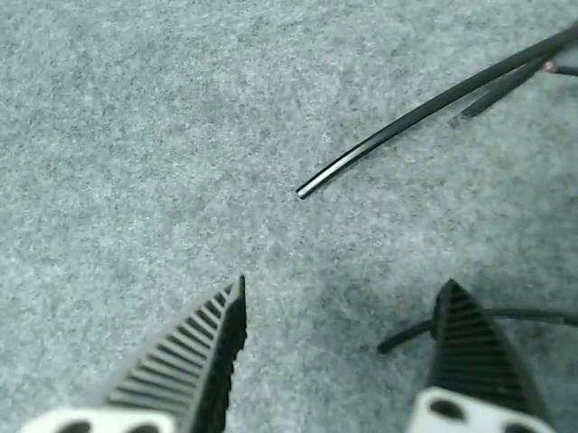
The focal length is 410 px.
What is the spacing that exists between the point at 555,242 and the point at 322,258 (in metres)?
0.07

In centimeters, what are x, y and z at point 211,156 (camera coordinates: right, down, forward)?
(-2.7, -2.2, 16.0)

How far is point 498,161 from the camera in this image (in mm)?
140

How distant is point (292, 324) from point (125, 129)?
0.11m

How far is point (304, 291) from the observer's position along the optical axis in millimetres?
139

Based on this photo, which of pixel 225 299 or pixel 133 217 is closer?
pixel 225 299

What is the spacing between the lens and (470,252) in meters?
0.13

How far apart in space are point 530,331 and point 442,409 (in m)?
0.07

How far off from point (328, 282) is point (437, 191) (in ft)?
0.16

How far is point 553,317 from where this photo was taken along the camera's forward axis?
0.406ft

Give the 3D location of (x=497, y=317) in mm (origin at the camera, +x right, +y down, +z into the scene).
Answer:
(67, 32, 127)

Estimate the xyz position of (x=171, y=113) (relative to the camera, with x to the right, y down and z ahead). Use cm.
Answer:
(-4.5, -4.1, 17.0)

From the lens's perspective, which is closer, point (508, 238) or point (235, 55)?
point (508, 238)

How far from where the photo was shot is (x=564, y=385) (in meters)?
0.12

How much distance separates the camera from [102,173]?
0.554 ft

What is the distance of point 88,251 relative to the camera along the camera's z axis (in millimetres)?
160

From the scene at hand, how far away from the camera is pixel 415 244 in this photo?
137mm

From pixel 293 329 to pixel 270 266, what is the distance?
0.02 meters

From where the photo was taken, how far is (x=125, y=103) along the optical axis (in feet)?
0.58

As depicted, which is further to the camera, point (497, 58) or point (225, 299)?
point (497, 58)
